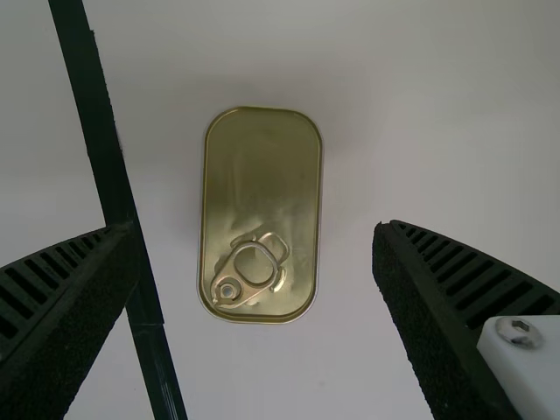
the gold-lidded tin maximum length: 10 cm
gripper opening for the gold-lidded tin: 6 cm
